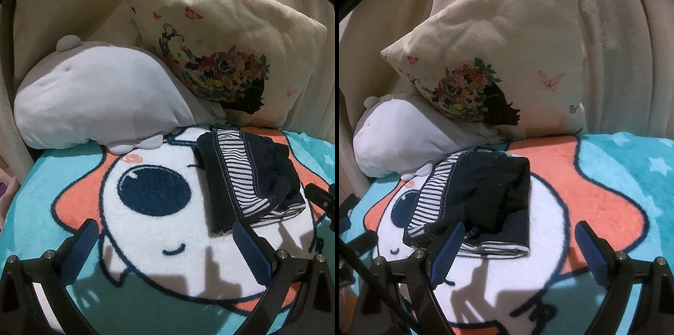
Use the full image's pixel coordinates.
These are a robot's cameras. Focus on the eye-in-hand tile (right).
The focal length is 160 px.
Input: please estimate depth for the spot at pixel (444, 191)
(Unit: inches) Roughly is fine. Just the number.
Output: 7
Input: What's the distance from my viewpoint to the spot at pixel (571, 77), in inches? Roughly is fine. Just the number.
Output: 8
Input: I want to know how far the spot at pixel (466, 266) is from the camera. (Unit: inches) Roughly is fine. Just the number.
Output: 6
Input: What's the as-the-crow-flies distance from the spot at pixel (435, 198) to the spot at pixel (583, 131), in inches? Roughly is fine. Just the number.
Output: 12
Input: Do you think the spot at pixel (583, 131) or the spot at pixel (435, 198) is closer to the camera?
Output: spot at pixel (435, 198)
